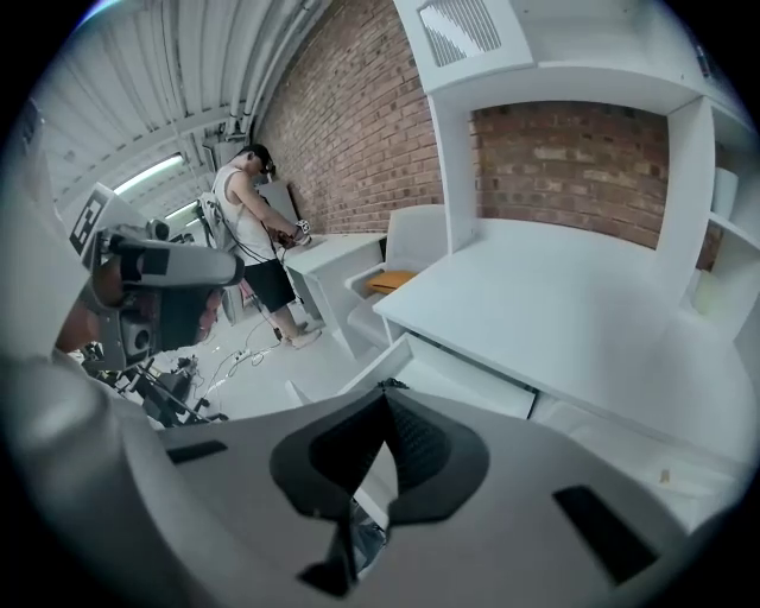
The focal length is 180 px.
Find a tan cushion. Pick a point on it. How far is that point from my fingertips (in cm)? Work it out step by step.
Where the fingertips would meet: pixel (374, 391), depth ~ 10.7 cm
Tan cushion: pixel (388, 282), depth ~ 96.9 cm
Ahead = object depth - fingertip depth = 96.9 - 10.7 = 86.2 cm
Right of the fingertips ~ 2.6 cm
Down from the fingertips ~ -19.1 cm
Total distance = sqrt(ahead**2 + right**2 + down**2) = sqrt(86.2**2 + 2.6**2 + (-19.1)**2) = 88.3 cm
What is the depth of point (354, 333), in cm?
118.6
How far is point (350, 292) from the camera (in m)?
1.058
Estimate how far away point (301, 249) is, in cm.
132.8
